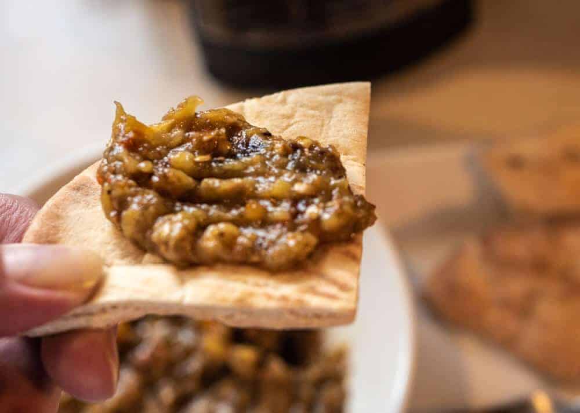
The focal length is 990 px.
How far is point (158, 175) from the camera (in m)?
0.202
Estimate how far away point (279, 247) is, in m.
0.195
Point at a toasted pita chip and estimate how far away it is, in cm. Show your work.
Location: (223, 281)
Endpoints: (28, 332), (362, 182)
Span in pixels = √((362 - 28)² + (332 - 182)²) = 366 px
Physical span ≈ 7.5 cm
Distance = focal length × physical span / span in pixels = 990 × 7.5 / 366 = 20.3 cm
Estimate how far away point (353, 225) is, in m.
0.202
